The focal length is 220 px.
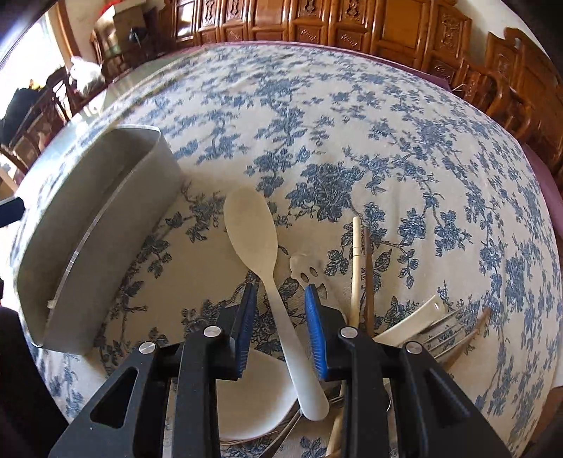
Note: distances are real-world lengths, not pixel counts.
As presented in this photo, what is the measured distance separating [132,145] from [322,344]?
0.803ft

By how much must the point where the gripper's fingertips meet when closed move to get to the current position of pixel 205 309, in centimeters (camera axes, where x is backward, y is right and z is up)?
(-0.2, -5.0, -1.1)

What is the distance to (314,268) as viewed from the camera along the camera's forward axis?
14.1cm

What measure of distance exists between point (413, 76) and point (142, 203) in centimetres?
56.8

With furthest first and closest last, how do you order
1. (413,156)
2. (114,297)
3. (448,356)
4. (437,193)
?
(413,156), (437,193), (114,297), (448,356)

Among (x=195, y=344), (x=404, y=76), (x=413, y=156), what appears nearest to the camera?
(x=195, y=344)

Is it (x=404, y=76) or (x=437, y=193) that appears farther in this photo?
(x=404, y=76)

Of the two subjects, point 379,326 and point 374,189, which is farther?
point 374,189

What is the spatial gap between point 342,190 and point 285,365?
136 millimetres

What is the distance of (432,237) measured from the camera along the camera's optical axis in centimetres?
14.6

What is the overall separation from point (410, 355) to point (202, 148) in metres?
0.24

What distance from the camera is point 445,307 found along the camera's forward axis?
119 millimetres

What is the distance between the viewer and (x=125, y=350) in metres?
0.12

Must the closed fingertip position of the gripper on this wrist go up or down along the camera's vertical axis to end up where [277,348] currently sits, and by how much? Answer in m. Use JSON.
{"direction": "down", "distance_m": 0.030}

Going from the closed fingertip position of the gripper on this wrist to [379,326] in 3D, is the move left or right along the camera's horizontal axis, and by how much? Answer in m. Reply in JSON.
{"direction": "right", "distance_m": 0.062}

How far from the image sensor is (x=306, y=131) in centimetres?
20.7

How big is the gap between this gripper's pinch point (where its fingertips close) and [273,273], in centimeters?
1.8

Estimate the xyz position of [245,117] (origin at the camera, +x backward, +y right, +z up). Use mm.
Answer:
(-227, -41, 142)

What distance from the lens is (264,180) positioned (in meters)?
0.18

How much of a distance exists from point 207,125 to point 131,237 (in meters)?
0.16

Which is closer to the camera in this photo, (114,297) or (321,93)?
(114,297)

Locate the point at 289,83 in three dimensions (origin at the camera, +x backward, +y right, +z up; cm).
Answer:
(-27.0, 1.4, 23.4)

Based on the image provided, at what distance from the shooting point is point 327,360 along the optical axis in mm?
67

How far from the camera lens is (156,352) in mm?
63

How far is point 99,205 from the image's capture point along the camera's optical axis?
18.2cm

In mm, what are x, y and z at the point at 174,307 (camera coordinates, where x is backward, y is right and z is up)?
(-132, -73, -48)

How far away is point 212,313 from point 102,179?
20.7 centimetres
